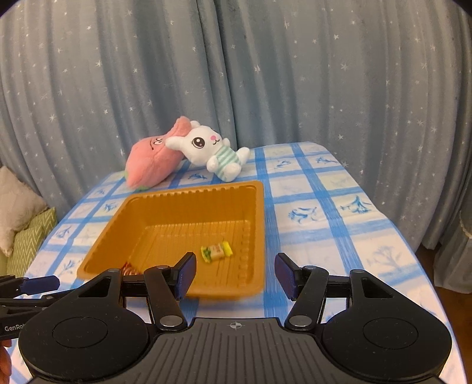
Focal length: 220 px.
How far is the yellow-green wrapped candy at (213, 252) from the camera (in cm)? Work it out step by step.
True size ≈ 4.5 cm
Opposite edges: (202, 256), (230, 247)
Size in the image = √((230 - 202)² + (256 - 247)²) = 29 px
Distance = focal length × true size / size in the image = 220 × 4.5 / 29 = 34.1 cm
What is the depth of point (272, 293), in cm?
26.6
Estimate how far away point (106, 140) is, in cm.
74.2
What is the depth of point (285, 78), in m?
0.640
